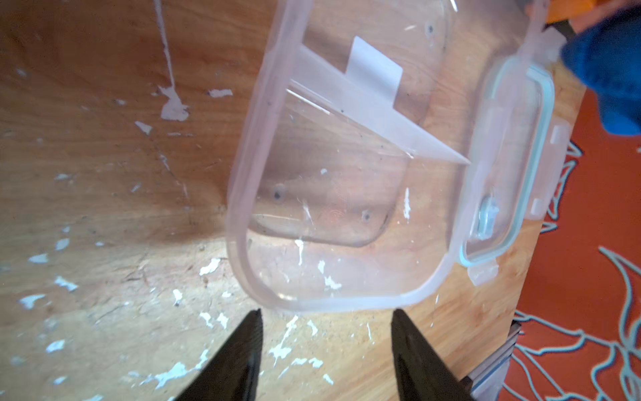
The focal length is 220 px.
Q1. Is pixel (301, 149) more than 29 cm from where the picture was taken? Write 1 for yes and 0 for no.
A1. 0

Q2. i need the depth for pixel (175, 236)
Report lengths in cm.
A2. 11.0 cm or so.

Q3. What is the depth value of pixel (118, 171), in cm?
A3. Around 9.4 cm.

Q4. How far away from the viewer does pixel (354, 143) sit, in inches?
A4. The depth is 6.0 in.

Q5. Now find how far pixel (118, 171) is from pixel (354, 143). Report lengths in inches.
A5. Roughly 4.9 in in a straight line.

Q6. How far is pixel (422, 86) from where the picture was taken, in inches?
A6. The camera is 6.7 in from pixel (422, 86).

